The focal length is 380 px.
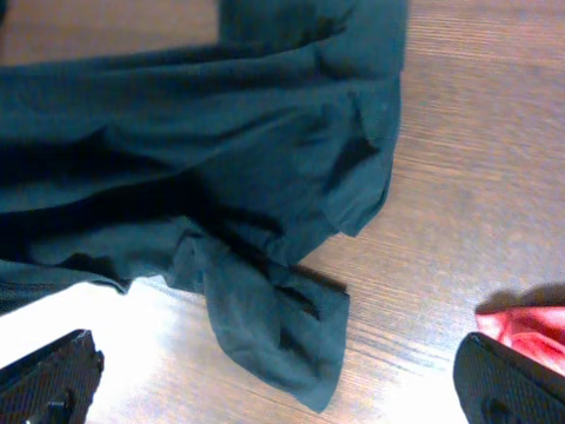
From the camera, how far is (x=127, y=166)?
0.350 metres

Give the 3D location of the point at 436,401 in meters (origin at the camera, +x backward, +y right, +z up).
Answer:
(-0.333, 0.134, -0.165)

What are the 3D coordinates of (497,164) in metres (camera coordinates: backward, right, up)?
(-0.313, 0.176, 0.039)

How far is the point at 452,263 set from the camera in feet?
1.066

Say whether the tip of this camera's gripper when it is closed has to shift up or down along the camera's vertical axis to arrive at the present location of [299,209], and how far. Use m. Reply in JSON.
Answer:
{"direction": "up", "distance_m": 0.037}

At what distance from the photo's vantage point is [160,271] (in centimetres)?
38.6

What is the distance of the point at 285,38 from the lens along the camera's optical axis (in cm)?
35.5

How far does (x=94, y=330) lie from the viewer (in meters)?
0.432

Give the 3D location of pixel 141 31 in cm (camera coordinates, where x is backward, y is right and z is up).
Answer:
(-39.8, -14.9, 19.1)

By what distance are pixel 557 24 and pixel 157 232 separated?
38.0 centimetres

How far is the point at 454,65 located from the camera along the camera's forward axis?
319 mm

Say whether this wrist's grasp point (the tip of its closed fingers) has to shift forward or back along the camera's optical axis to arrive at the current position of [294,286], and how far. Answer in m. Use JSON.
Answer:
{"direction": "forward", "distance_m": 0.264}

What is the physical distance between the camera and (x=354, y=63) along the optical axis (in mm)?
332

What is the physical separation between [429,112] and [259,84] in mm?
148

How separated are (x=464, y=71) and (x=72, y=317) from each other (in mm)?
479

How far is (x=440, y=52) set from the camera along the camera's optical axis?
32.1 centimetres

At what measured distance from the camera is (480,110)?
0.315 m

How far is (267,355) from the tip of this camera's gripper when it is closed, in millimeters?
278

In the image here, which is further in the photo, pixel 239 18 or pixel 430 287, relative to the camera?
pixel 239 18

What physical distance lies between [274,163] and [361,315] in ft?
0.529

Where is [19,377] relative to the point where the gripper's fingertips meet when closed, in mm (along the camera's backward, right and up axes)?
(28, -45, 5)

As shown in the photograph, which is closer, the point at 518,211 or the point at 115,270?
the point at 518,211

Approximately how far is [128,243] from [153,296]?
77mm

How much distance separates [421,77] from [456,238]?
14.0 cm

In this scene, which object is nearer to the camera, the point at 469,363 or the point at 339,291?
the point at 469,363

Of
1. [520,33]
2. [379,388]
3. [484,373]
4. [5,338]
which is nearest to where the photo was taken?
[484,373]

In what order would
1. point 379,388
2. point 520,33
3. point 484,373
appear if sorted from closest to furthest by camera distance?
point 484,373 < point 520,33 < point 379,388
